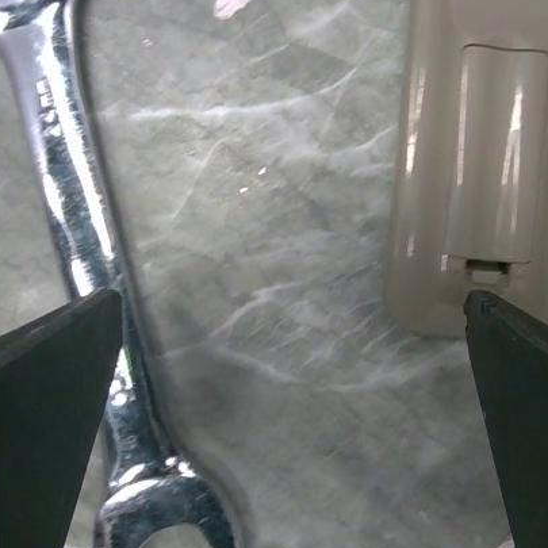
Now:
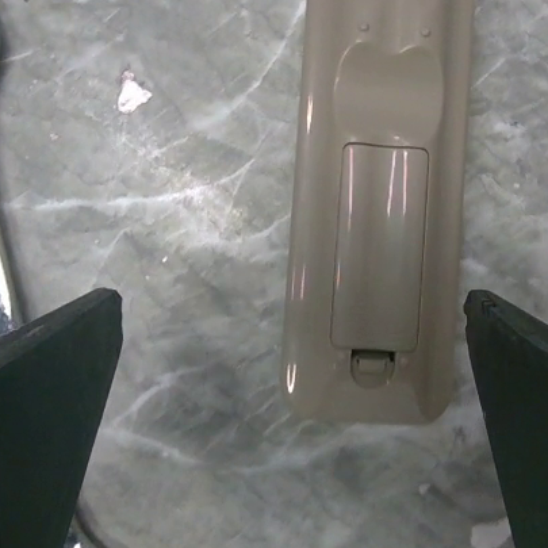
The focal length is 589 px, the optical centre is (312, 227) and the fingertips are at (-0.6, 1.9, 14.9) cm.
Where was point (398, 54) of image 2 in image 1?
out of view
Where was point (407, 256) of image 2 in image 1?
[523, 167]
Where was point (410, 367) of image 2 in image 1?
[525, 279]
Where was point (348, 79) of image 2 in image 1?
out of view
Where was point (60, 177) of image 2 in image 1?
[155, 85]
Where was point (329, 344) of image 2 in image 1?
[439, 256]
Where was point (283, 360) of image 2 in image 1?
[383, 276]
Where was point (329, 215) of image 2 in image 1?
[442, 125]
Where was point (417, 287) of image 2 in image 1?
[534, 199]
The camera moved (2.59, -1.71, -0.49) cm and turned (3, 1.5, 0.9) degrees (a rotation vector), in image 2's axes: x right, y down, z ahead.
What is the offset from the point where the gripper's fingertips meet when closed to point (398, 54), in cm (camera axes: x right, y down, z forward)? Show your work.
In image 1: out of view, so can't triangulate
Depth by eye ≈ 17.1 cm
Right of the camera = (x - centre x) * depth / focal length = (398 - 312) * 17.1 / 589 = 2.5 cm
Down from the camera = (y - centre y) * depth / focal length = (54 - 227) * 17.1 / 589 = -5.0 cm
From the fingertips = (right, down, depth) - fingertips = (2.5, -5.0, 17.1) - (-0.6, 1.9, 14.9) = (3.1, -6.9, 2.2) cm
If I closed now, would that point be between the fingertips? no
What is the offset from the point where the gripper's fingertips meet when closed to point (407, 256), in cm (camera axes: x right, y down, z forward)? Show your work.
In image 1: (523, 167)
Lens distortion: small
With the camera's turn undone = (523, 167) rotated by (-3, -1.5, -0.9) degrees = (504, 195)
Disparity in x = 504 - 407 = 97 px
Pixels from centre = 504 - 312 = 192 px
Depth = (focal length * move right - pixels from centre * move ahead) / disparity = (589 * 2.59 - 192 * (-0.49)) / 97 = (1525.51 - (-94.08)) / 97 = 1619.59 / 97 = 16.7 cm
Right of the camera = (x - centre x) * depth / focal length = (407 - 312) * 16.7 / 589 = 2.7 cm
Down from the camera = (y - centre y) * depth / focal length = (256 - 227) * 16.7 / 589 = 0.8 cm
From the fingertips = (right, down, depth) - fingertips = (2.7, 0.8, 16.7) - (-0.6, 1.9, 14.9) = (3.3, -1.1, 1.8) cm
If I closed now, would that point be between the fingertips? no
